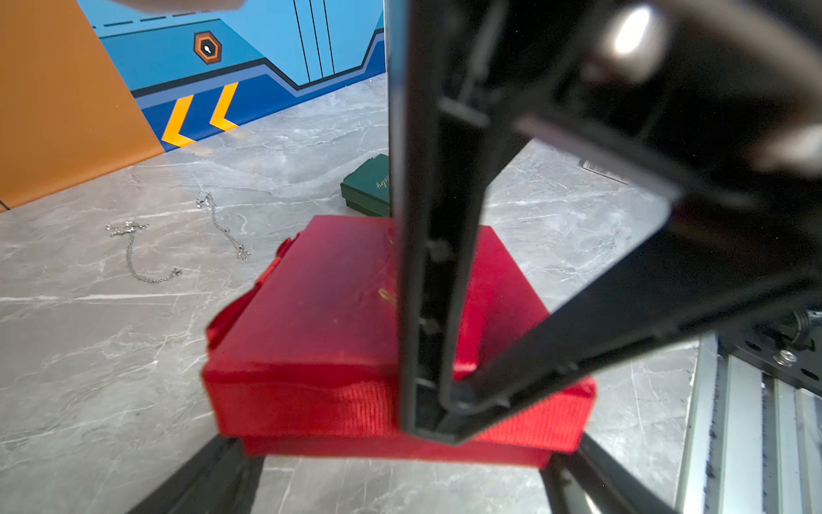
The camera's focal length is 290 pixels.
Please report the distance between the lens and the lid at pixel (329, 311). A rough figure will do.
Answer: 3 inches
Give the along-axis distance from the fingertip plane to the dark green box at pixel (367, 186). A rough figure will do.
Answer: 11 inches
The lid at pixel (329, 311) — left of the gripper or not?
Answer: yep
